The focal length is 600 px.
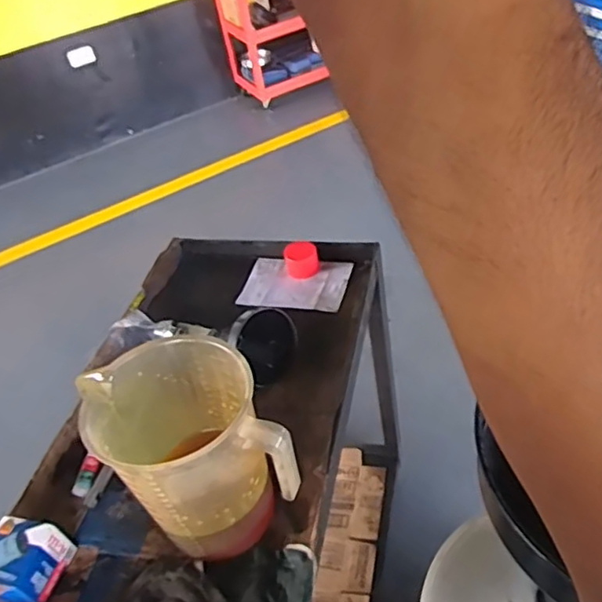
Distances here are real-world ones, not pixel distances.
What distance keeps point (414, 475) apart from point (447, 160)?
1595 millimetres

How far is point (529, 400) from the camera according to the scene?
0.174m

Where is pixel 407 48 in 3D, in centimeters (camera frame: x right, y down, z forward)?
(2.5, -5.8, 14.2)

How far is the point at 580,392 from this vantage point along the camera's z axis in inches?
6.34

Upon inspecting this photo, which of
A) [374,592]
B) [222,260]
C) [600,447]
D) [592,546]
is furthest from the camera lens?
[374,592]

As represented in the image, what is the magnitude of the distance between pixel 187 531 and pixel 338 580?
36.82 inches

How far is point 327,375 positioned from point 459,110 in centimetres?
98.7

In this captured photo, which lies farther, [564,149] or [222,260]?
[222,260]

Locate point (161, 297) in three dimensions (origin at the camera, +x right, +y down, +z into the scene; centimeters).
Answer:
(-28.1, -0.5, 126.6)

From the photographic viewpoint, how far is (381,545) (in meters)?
1.576

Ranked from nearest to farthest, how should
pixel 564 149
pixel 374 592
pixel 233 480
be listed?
pixel 564 149 → pixel 233 480 → pixel 374 592

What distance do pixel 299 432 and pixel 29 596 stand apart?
0.436m

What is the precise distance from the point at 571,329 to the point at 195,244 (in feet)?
4.116

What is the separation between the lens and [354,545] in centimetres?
159.1

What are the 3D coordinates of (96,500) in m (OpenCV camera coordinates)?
(-0.314, 0.310, 0.948)

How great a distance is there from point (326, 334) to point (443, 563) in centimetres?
46.2

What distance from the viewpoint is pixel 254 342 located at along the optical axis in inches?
47.28

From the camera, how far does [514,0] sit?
0.132 meters

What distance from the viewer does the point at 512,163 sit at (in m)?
0.142

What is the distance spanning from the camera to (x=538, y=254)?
5.90 inches

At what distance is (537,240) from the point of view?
148 millimetres

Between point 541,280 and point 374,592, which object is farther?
point 374,592

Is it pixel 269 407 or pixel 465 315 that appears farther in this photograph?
pixel 269 407
